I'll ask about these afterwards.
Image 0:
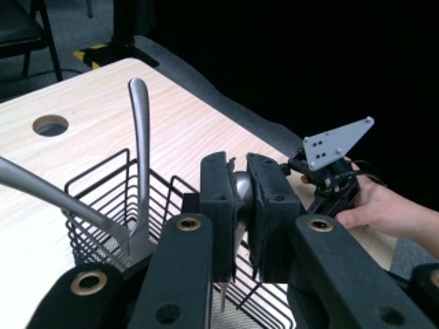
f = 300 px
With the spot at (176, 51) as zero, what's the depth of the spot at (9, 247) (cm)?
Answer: -130.1 cm
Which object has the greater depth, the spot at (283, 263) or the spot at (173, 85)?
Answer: The spot at (173, 85)
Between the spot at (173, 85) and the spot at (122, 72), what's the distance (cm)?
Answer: 10.3 cm
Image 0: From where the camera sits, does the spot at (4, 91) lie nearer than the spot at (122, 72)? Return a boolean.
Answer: False
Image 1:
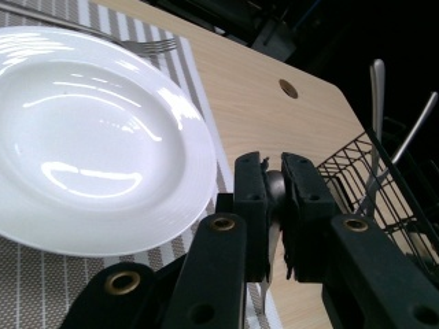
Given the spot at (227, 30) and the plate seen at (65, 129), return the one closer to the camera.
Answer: The plate seen at (65, 129)
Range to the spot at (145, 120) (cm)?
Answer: 30.8 cm
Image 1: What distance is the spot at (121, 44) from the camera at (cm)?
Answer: 36.6 cm
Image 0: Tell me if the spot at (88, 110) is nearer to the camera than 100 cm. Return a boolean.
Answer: True
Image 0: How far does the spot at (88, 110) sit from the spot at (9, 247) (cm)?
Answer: 24.8 cm
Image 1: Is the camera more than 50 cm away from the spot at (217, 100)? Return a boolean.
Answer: False
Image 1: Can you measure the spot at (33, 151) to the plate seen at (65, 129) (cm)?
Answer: 3.4 cm
